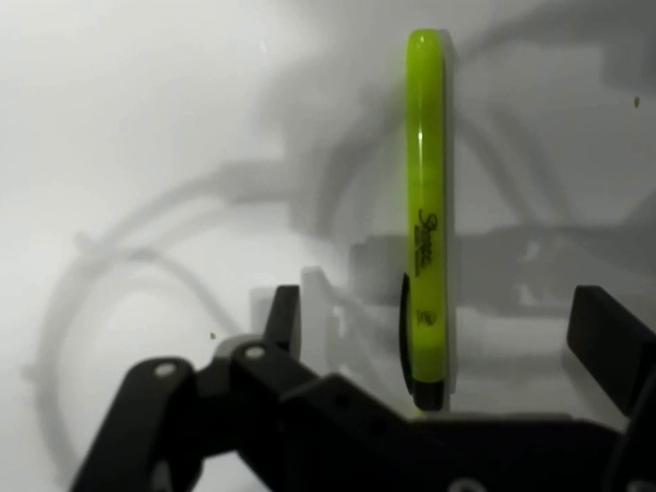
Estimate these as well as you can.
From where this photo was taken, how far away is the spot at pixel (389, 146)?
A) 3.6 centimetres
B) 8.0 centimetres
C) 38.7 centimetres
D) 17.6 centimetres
D)
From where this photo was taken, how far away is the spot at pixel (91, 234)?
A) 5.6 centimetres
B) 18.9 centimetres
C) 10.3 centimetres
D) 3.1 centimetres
B)
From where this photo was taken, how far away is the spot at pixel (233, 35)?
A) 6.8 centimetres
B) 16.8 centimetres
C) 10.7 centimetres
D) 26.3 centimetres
B)
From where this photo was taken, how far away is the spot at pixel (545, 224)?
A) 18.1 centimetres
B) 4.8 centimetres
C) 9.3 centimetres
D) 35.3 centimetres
A)
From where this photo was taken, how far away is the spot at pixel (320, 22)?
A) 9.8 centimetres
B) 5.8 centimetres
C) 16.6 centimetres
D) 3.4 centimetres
C)
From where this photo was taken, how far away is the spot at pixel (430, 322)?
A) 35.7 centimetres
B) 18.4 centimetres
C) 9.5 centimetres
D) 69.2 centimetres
B)
